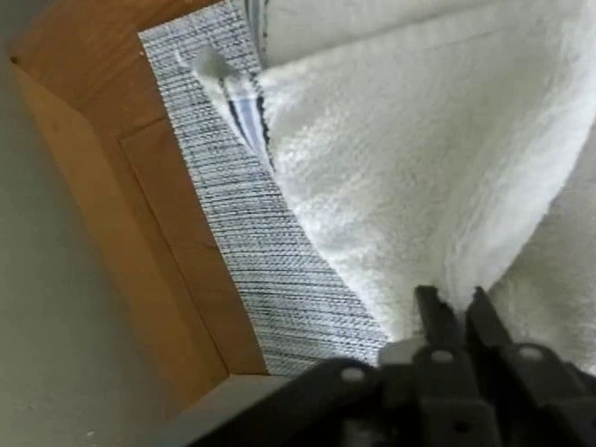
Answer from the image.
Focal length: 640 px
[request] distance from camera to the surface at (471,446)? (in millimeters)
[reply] 90 millimeters
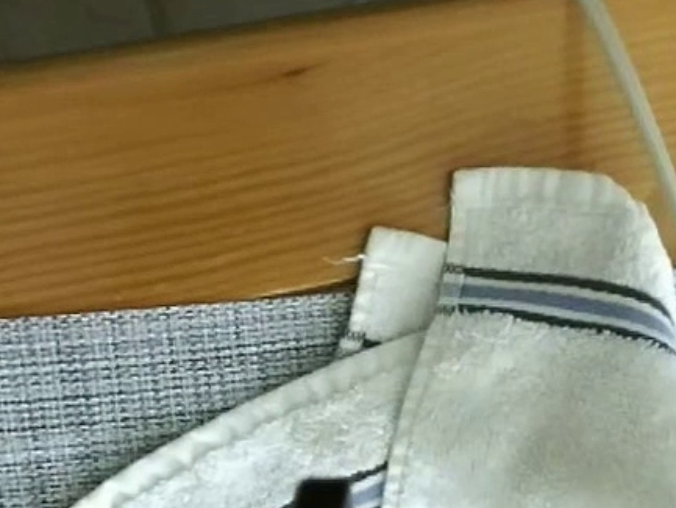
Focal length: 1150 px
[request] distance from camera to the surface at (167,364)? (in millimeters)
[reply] 382 millimeters
